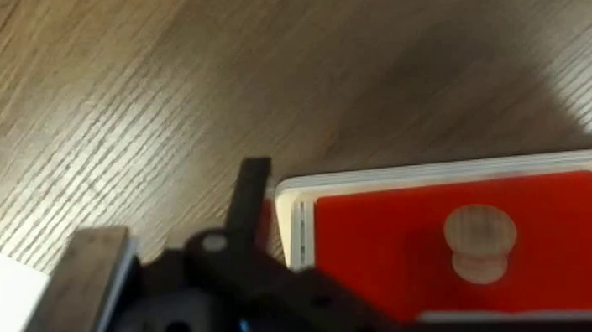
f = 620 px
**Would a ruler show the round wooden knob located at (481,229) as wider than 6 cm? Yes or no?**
no

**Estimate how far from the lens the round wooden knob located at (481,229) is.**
22.3 cm

